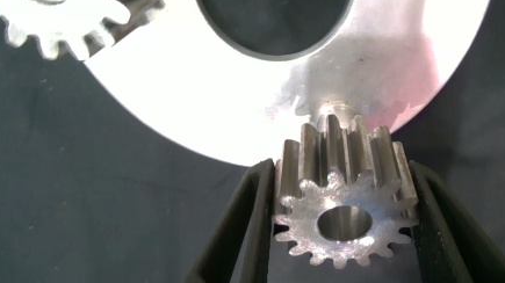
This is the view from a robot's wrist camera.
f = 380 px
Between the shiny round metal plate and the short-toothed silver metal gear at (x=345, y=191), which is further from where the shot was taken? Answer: the shiny round metal plate
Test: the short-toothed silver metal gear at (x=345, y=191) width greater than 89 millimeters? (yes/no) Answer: no
